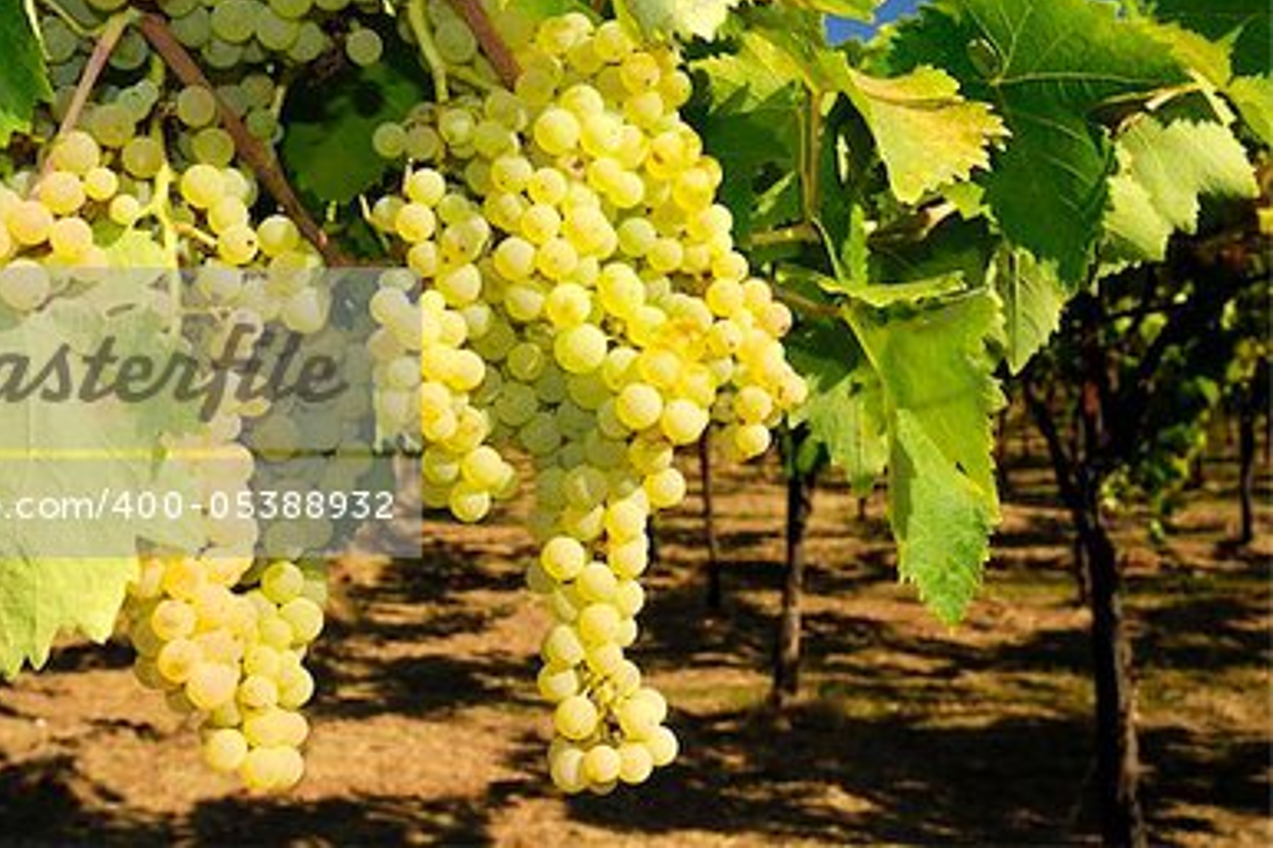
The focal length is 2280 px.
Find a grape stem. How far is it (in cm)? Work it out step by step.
Position in the image: (90, 74)
Edges: (44, 173), (126, 11)
Size in the image = sqrt((126 - 44)^2 + (173 - 11)^2) = 182 px
Real size ≈ 5.9 cm
Distance from the camera = focal length * real size / size in the image = 2280 * 5.9 / 182 = 73.9 cm
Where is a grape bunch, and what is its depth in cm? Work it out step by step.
Position in the image: (585, 344)
Edges: (558, 21), (611, 786)
Size in the image = sqrt((611 - 558)^2 + (786 - 21)^2) = 767 px
Real size ≈ 26.5 cm
Distance from the camera = focal length * real size / size in the image = 2280 * 26.5 / 767 = 78.8 cm
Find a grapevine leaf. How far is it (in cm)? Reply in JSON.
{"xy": [8, 456], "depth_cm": 71.0}
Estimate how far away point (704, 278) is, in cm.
81.4
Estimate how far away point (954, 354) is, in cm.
93.6
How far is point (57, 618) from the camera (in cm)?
70.5
